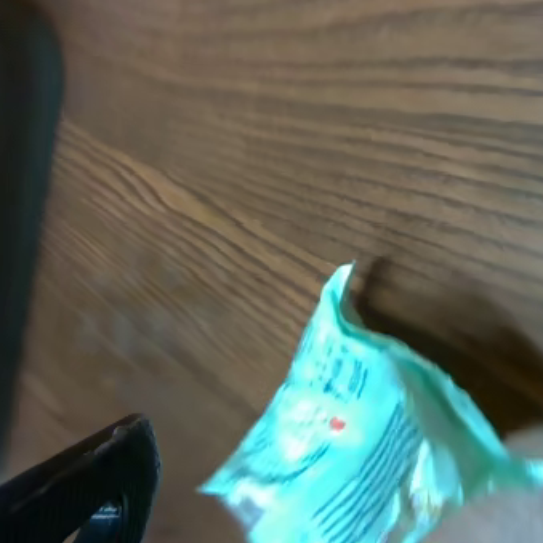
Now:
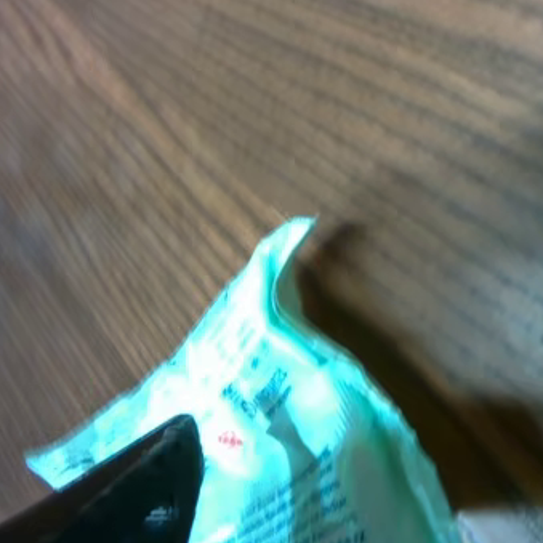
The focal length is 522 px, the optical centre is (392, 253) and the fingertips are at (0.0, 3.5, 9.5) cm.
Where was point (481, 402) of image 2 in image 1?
[497, 353]
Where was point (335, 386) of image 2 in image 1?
[393, 362]
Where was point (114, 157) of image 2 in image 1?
[206, 255]
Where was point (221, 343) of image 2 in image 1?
[315, 356]
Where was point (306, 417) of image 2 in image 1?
[380, 389]
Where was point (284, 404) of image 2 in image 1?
[365, 384]
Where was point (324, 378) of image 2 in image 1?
[385, 358]
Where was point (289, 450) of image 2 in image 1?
[375, 418]
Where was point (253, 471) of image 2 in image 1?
[356, 442]
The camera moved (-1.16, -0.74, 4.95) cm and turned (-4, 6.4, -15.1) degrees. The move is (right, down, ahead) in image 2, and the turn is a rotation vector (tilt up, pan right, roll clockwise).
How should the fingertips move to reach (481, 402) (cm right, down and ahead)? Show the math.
In image 1: (497, 353)
Lens distortion: small
With the camera's turn undone = (497, 353) rotated by (4, -6.4, 15.1) degrees = (413, 331)
Parallax in y = 331 - 402 = -71 px
Pixels from centre = 331 - 253 = 78 px
Depth = (focal length * move down - pixels from centre * move ahead) / parallax = (522 * (-0.74) - 78 * 4.95) / (-71) = (-386.28 - 386.1) / (-71) = -772.38 / (-71) = 10.9 cm
Right of the camera = (x - centre x) * depth / focal length = (481 - 392) * 10.9 / 522 = 1.9 cm
Down from the camera = (y - centre y) * depth / focal length = (402 - 253) * 10.9 / 522 = 3.1 cm
Offset = (right, down, depth) - fingertips = (1.9, 3.1, 10.9) - (0.0, 3.5, 9.5) = (1.9, -0.4, 1.4) cm
Would closing now pinch that exact spot? maybe
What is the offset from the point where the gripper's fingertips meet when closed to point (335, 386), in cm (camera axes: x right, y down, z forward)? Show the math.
In image 1: (393, 362)
Lens distortion: small
With the camera's turn undone = (393, 362) rotated by (4, -6.4, 15.1) degrees = (312, 315)
Parallax in y = 315 - 386 = -71 px
Pixels from centre = 315 - 253 = 62 px
Depth = (focal length * move down - pixels from centre * move ahead) / parallax = (522 * (-0.74) - 62 * 4.95) / (-71) = (-386.28 - 306.9) / (-71) = -693.18 / (-71) = 9.8 cm
Right of the camera = (x - centre x) * depth / focal length = (335 - 392) * 9.8 / 522 = -1.1 cm
Down from the camera = (y - centre y) * depth / focal length = (386 - 253) * 9.8 / 522 = 2.5 cm
Offset = (right, down, depth) - fingertips = (-1.1, 2.5, 9.8) - (0.0, 3.5, 9.5) = (-1.1, -1.0, 0.3) cm
Would closing now pinch that exact spot? maybe
